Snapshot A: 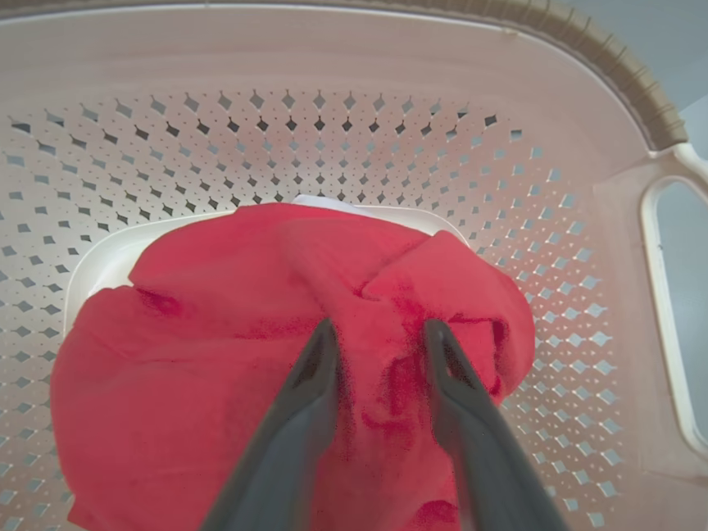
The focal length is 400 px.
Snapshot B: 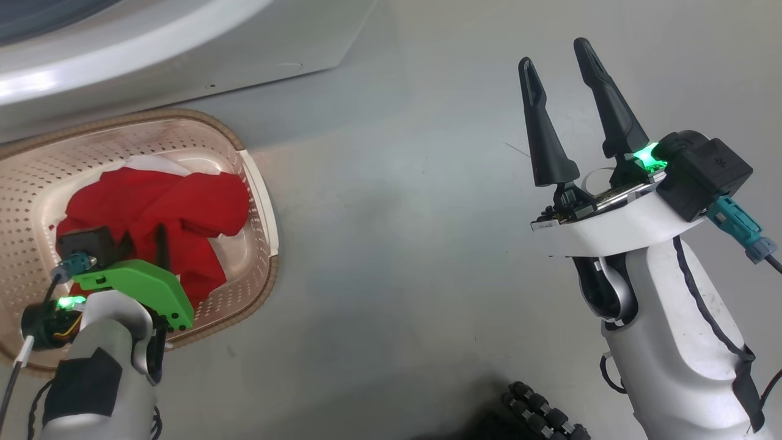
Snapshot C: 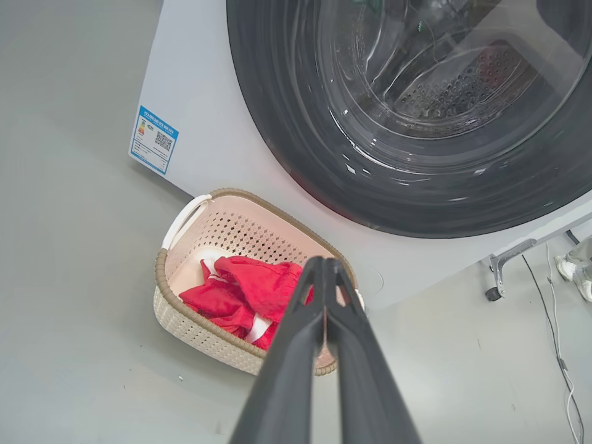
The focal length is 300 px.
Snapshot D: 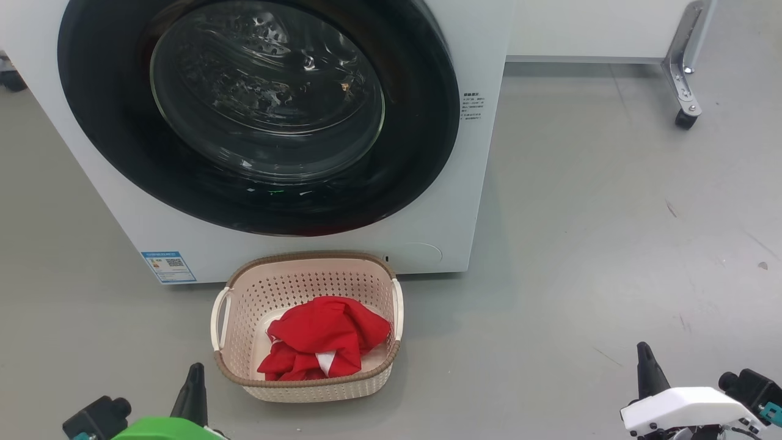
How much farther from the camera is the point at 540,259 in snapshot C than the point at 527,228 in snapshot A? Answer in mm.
1498 mm
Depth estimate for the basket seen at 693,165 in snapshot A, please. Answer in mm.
97 mm
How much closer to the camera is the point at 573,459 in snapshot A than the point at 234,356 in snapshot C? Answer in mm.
223 mm
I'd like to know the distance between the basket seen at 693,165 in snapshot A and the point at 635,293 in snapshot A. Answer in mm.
40 mm
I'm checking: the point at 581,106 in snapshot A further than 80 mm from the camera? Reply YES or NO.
YES
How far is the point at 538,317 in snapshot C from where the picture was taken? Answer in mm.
1203 mm
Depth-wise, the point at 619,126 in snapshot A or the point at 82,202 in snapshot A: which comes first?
The point at 619,126 in snapshot A
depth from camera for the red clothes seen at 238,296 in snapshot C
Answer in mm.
412 mm
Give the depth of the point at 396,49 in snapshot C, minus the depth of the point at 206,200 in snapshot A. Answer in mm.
138 mm
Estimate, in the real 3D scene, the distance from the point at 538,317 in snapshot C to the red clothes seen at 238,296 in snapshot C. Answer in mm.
1427 mm
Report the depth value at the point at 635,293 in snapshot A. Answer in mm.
114 mm
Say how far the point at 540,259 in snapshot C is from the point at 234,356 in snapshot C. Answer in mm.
2022 mm
